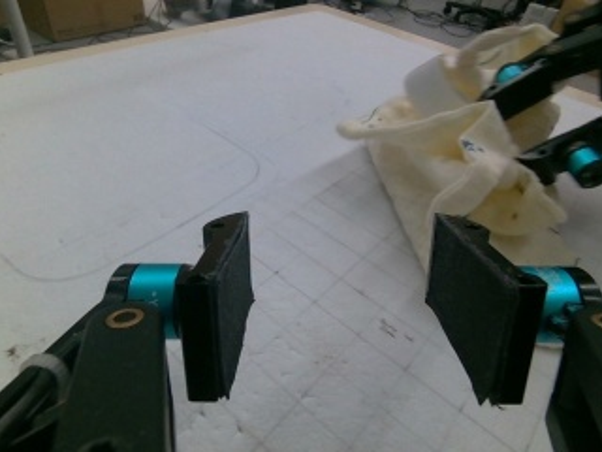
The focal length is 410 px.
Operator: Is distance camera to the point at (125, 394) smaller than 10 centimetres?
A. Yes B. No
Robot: A. Yes
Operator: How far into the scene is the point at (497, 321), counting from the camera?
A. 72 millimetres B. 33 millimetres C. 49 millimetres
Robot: A. 72 millimetres
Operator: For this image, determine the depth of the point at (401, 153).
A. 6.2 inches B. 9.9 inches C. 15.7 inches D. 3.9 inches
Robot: B. 9.9 inches
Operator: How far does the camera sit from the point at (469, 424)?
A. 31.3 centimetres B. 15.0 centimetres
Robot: B. 15.0 centimetres
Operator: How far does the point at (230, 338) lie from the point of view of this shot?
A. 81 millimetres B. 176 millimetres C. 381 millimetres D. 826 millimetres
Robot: A. 81 millimetres
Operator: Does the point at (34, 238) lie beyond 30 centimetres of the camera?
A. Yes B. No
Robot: B. No
